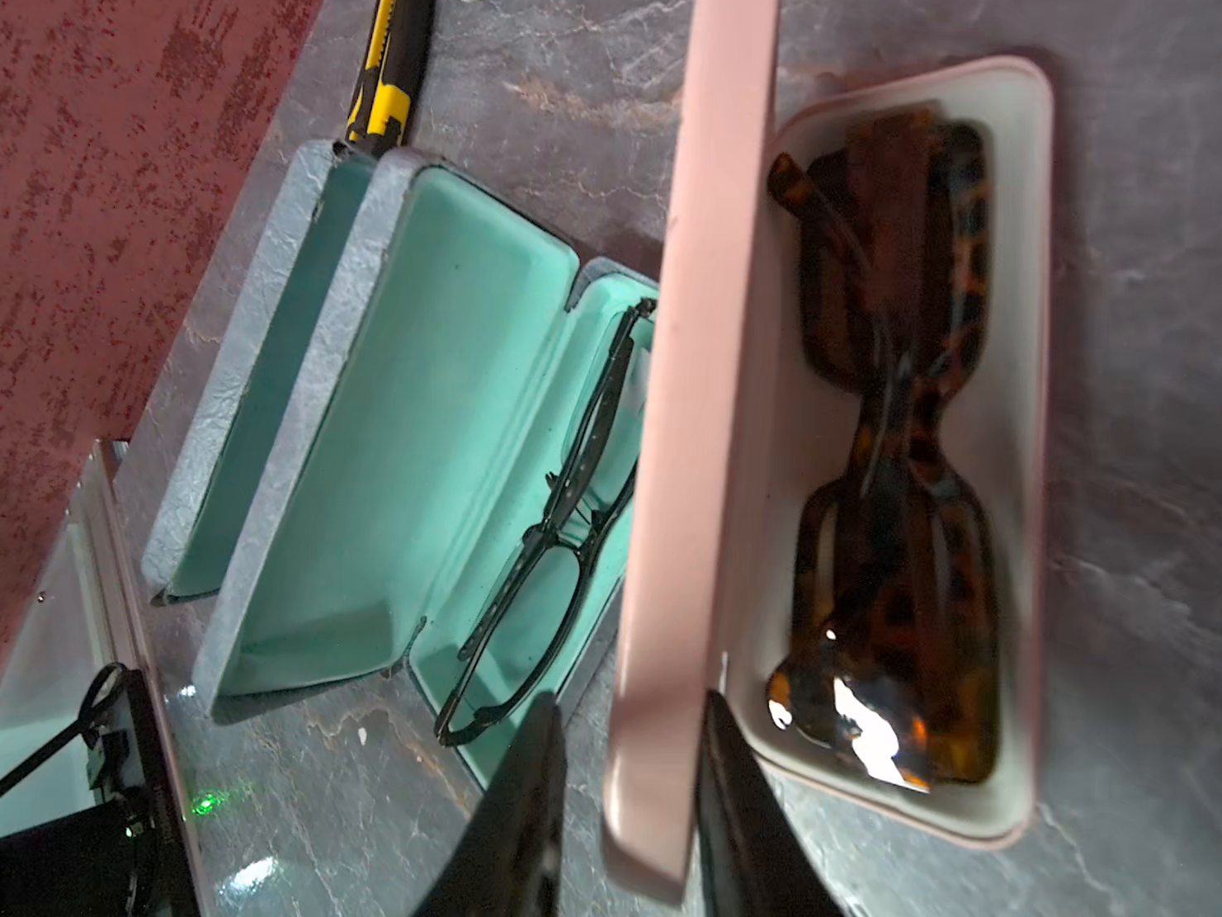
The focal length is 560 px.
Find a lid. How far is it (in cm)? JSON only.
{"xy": [730, 68], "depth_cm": 9.8}
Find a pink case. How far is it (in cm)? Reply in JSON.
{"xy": [714, 512], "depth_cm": 8.9}
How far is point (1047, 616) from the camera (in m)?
0.125
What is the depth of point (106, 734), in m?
0.372
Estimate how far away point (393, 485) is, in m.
0.181
